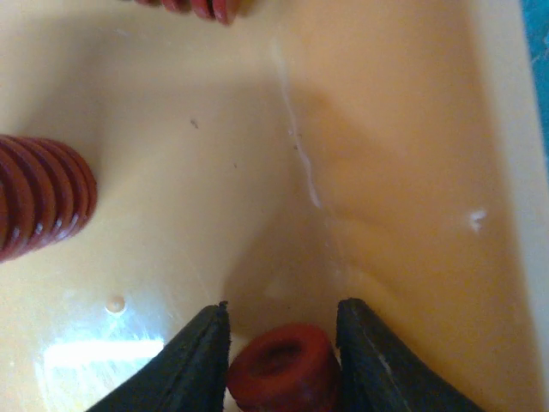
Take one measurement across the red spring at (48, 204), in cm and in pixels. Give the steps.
Actual span ≈ 2.7 cm
Edges: (48, 139), (48, 243)
Apparent span = 243 - 139 = 104 px
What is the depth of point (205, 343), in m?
0.07
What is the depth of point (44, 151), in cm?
8.0
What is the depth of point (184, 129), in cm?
9.4
